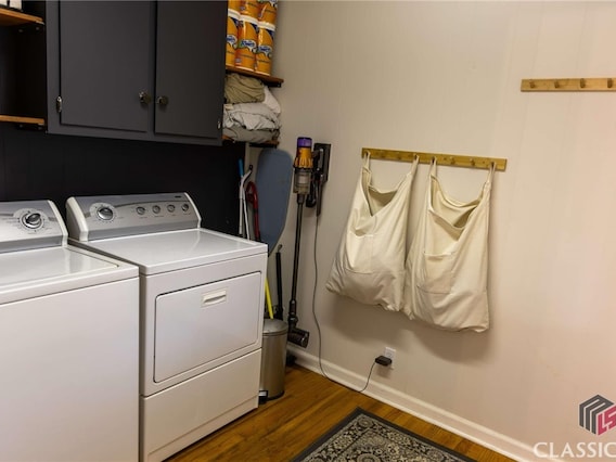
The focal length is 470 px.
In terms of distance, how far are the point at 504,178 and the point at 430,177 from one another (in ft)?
1.13

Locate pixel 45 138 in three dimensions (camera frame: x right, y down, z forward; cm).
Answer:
(-115, -40, 208)

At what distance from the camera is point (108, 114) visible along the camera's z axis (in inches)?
77.9

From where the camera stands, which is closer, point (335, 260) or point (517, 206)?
point (517, 206)

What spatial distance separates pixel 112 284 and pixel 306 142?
51.5 inches

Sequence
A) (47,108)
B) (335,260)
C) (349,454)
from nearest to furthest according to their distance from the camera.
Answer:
(47,108)
(349,454)
(335,260)

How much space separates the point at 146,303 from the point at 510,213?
1612 millimetres

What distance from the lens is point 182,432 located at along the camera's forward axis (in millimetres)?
2079

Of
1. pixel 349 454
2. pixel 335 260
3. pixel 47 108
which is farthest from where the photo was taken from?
pixel 335 260

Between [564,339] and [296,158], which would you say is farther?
[296,158]

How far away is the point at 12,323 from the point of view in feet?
4.81

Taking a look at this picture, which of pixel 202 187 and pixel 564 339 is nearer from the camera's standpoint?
pixel 564 339

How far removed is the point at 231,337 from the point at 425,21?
1798 mm

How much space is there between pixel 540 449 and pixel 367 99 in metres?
1.92

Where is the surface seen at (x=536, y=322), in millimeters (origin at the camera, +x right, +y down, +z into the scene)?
(1034, 415, 2089)

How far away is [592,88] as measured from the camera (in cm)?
186

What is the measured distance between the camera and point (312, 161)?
2643mm

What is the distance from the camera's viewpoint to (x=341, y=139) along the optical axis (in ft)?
8.65

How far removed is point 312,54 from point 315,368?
188cm

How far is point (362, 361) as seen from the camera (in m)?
2.69

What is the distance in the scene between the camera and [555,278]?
2021mm

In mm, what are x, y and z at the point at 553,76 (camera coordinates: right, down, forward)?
(1043, -656, 1957)

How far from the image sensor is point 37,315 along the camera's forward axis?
4.97 ft
